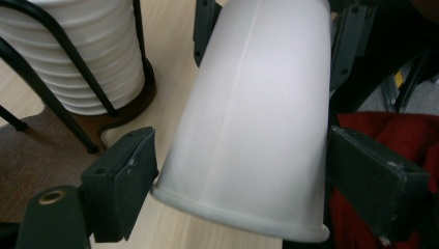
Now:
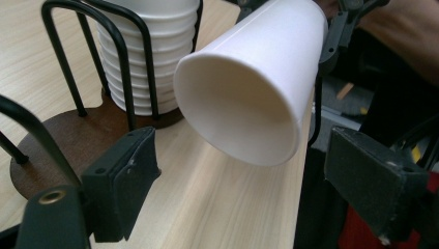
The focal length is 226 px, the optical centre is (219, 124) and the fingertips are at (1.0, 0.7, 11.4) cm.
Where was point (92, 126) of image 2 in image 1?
[37, 140]
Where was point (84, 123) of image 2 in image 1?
[26, 139]
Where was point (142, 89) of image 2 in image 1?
[81, 89]
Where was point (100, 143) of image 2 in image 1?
[53, 160]
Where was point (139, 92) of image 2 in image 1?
[79, 93]
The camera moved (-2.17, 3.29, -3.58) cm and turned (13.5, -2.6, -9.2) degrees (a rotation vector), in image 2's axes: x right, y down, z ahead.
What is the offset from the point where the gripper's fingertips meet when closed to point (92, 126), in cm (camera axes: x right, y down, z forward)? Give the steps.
Match in image 1: (37, 140)
Lens distortion: small
With the camera's turn undone = (37, 140) rotated by (-13.5, 2.6, 9.2) degrees = (44, 165)
Parallax in x = 44 - 92 = -48 px
Pixels from centre = 44 - 219 = -175 px
Depth = (focal length * move right - pixels from centre * move ahead) / parallax = (226 * (-2.17) - (-175) * (-3.58)) / (-48) = (-490.42 - 626.5) / (-48) = -1116.92 / (-48) = 23.3 cm
Right of the camera ≈ -13.2 cm
Down from the camera ≈ 0.1 cm
From the fingertips = (right, down, depth) - fingertips = (-13.2, 0.1, 23.3) - (1.0, 0.7, 11.4) = (-14.2, -0.6, 11.9) cm
Would closing now pinch that exact spot? no
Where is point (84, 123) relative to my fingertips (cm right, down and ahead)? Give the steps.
Match in image 1: (26, 139)
Lens distortion: small
With the camera's turn undone = (26, 139) rotated by (-13.5, 2.6, 9.2) degrees = (34, 162)
Parallax in x = 34 - 84 = -50 px
Pixels from centre = 34 - 219 = -185 px
Depth = (focal length * move right - pixels from centre * move ahead) / parallax = (226 * (-2.17) - (-185) * (-3.58)) / (-50) = (-490.42 - 662.3) / (-50) = -1152.72 / (-50) = 23.1 cm
Right of the camera ≈ -14.0 cm
Down from the camera ≈ -0.1 cm
From the fingertips = (right, down, depth) - fingertips = (-14.0, -0.1, 23.1) - (1.0, 0.7, 11.4) = (-15.0, -0.8, 11.7) cm
Would closing now pinch that exact spot? no
